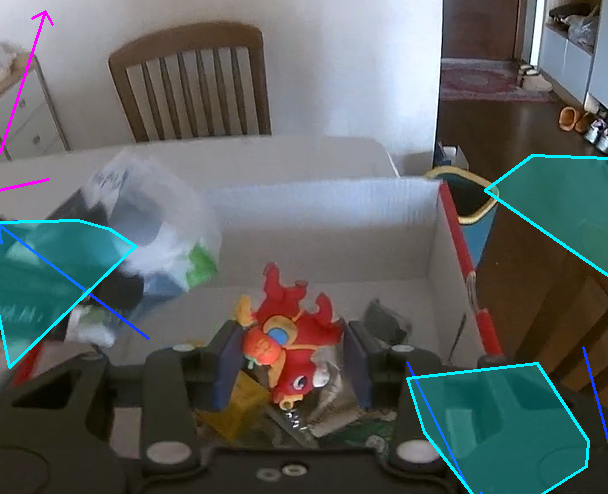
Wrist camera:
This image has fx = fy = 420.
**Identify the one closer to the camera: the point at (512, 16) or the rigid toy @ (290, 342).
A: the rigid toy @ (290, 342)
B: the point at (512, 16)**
A

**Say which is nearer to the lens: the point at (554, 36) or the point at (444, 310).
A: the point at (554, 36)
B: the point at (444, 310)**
B

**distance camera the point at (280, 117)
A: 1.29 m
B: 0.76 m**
A

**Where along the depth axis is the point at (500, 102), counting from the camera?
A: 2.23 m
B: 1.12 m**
A

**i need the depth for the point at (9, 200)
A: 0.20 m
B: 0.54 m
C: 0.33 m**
B

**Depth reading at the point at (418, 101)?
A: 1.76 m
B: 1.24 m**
B

